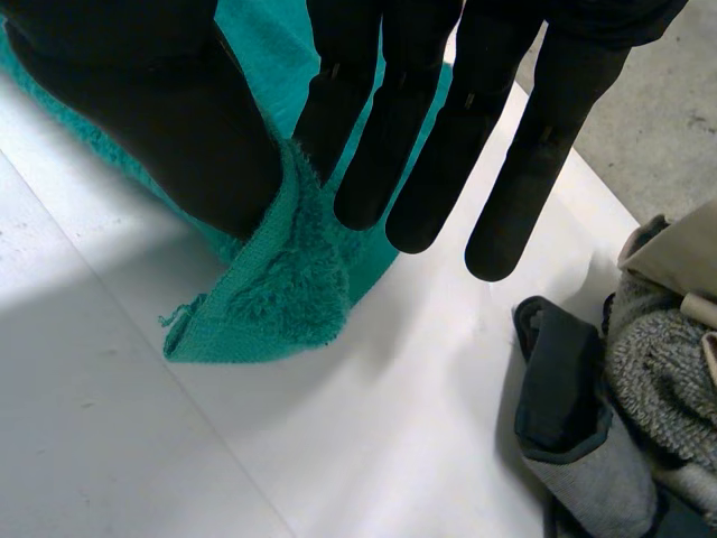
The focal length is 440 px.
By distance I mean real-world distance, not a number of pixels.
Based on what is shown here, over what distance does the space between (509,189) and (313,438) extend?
10.2cm

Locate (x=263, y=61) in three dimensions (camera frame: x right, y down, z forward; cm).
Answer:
(-4.4, -10.0, 21.5)

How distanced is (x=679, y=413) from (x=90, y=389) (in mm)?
213

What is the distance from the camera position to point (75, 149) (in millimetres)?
153

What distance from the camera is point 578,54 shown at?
0.098 metres

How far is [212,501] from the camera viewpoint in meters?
0.125

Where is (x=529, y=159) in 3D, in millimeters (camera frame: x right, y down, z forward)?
(46, -28, 116)

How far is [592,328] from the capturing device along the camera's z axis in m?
0.245

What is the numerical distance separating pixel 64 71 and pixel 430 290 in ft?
0.622

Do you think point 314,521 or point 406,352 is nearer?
point 314,521

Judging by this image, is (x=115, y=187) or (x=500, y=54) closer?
(x=500, y=54)

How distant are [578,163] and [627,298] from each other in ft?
0.963

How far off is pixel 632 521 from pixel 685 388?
55 millimetres

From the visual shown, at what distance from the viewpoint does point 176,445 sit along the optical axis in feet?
0.416

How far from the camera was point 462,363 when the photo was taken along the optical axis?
0.210 m

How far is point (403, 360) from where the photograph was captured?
190mm

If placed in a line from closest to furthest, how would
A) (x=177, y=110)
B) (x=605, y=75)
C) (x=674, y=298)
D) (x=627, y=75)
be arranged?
(x=177, y=110)
(x=605, y=75)
(x=674, y=298)
(x=627, y=75)

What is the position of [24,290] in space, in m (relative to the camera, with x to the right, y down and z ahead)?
(-0.094, 0.007, 0.124)

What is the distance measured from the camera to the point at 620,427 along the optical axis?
0.180 meters

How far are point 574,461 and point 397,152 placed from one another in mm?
131

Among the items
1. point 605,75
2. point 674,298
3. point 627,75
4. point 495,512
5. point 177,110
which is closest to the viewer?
point 177,110

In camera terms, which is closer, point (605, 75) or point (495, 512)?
point (605, 75)

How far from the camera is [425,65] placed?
12.3 centimetres
